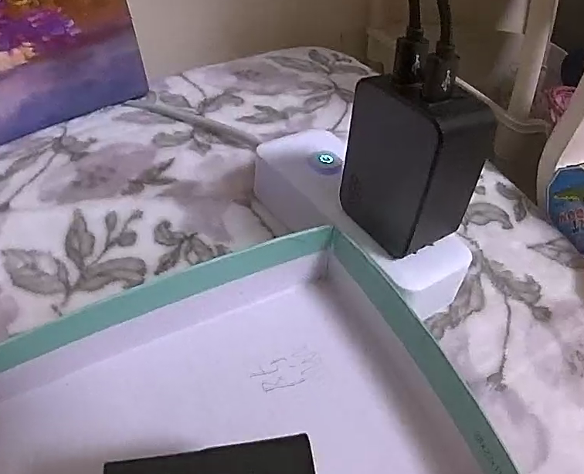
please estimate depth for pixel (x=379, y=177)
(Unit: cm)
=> Approx. 18cm
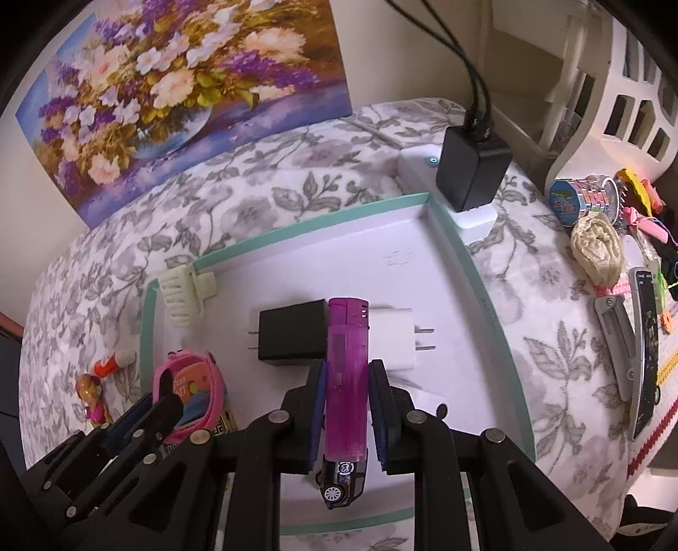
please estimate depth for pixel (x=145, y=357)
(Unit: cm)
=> Approx. 19cm
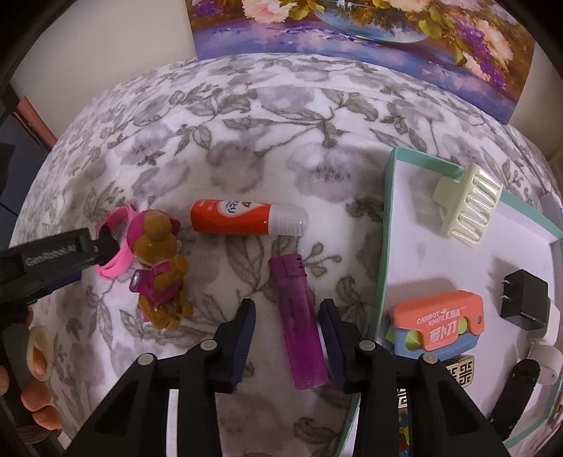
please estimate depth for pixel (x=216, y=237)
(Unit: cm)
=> Approx. 15cm
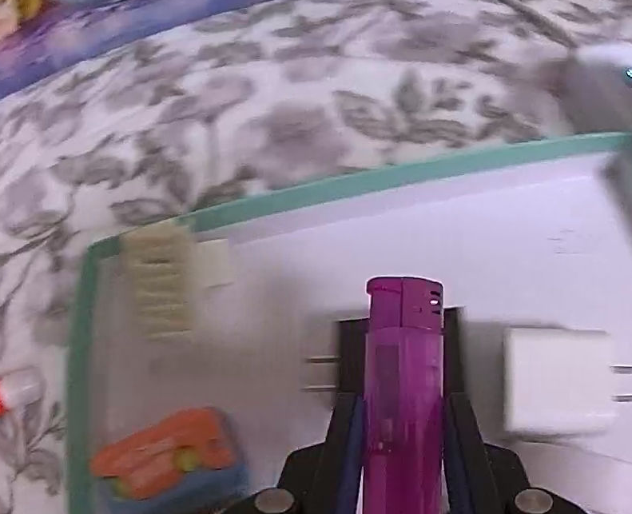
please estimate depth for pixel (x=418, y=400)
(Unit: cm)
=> Approx. 11cm
